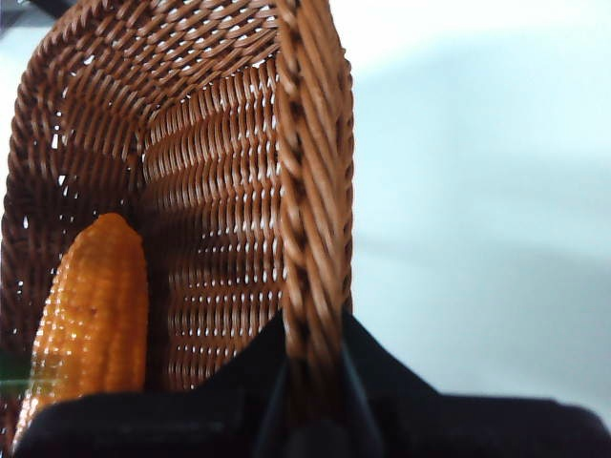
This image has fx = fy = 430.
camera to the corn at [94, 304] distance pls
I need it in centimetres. 18.1 cm
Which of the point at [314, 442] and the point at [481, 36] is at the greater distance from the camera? the point at [481, 36]
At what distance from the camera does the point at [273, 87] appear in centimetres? 19.3 cm
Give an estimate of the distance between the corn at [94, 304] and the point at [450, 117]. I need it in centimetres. 24.4 cm
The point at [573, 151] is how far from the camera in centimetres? 25.3 cm
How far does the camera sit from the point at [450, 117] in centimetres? 29.7 cm
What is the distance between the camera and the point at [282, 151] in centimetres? 10.7 cm
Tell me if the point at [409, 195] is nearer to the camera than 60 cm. yes
